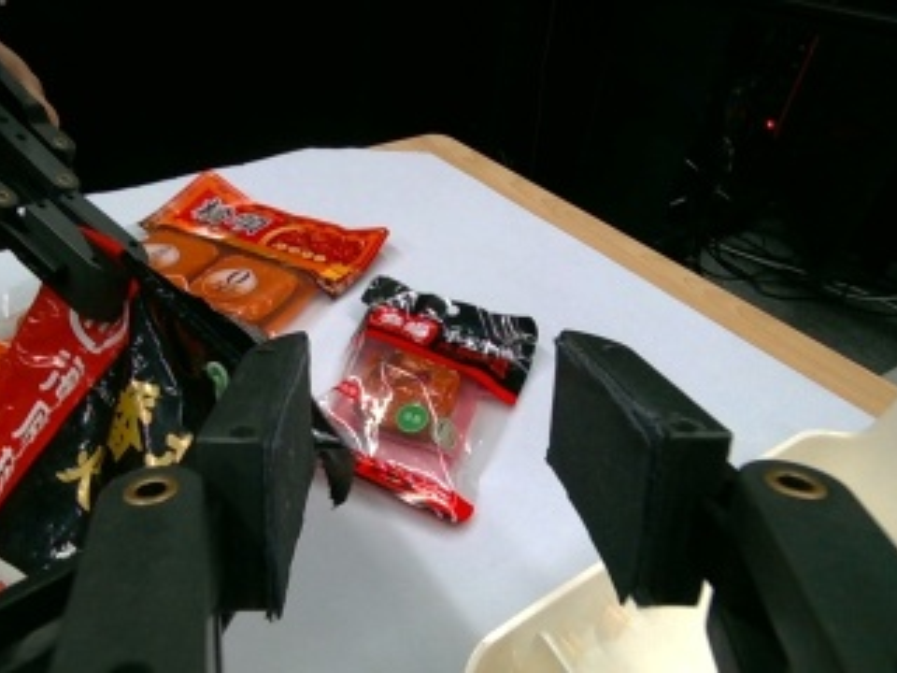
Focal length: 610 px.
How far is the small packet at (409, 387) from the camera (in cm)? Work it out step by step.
Physical size ~ 8.7 cm
Opposite edges: (346, 362), (489, 420)
Size in pixels = sqrt((489 - 346)**2 + (420 - 362)**2) = 154 px
Distance = focal length * physical size / size in pixels = 610 * 8.7 / 154 = 34.5 cm
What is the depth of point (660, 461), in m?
0.07
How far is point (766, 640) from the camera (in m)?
0.06
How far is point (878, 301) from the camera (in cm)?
159.6
